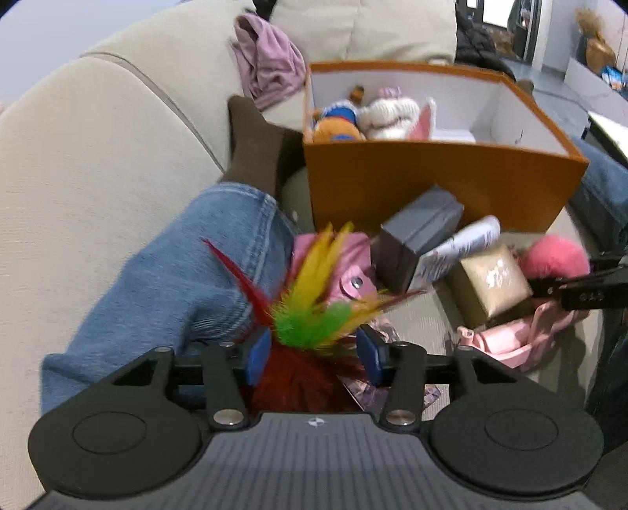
From where this photo was taken, how far away is point x=127, y=209 (cm)?
Answer:
It's about 23 cm away.
Depth estimate for point x=550, y=201, please. (in cm)
Answer:
It's about 23 cm away.
distance from camera to point x=154, y=69 (cm)?
Answer:
Estimated at 29 cm.
How far off is point x=70, y=183 from whoever took this picture (cm)?
Answer:
The camera is 17 cm from point x=70, y=183.
Work out how far point x=201, y=219 is from the camera's viewpoint. (in cm)
Answer:
The camera is 18 cm from point x=201, y=219.
What's the z-distance of point x=165, y=191 from the camera (cm)?
Answer:
The camera is 28 cm from point x=165, y=191.
